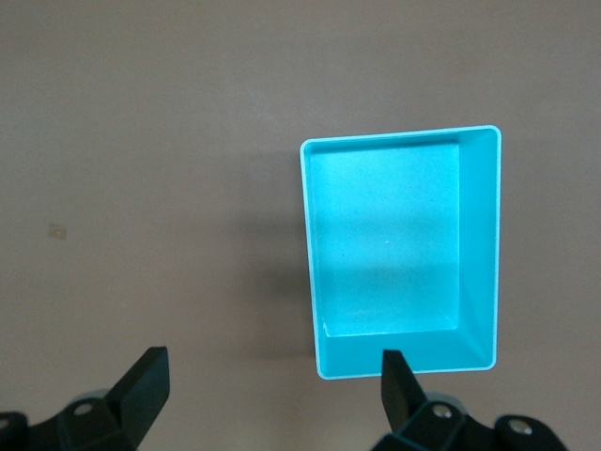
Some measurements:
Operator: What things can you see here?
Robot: An empty bright blue rectangular container on a plain grayish-brown surface, with two black gripper fingers at the bottom edge.
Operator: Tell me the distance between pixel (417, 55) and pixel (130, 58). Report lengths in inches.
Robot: 16.2 inches
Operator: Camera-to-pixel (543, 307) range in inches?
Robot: 22.5 inches
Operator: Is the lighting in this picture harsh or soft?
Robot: Fairly soft, with blurry shadows.
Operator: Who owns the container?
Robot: Can't tell from the photo.
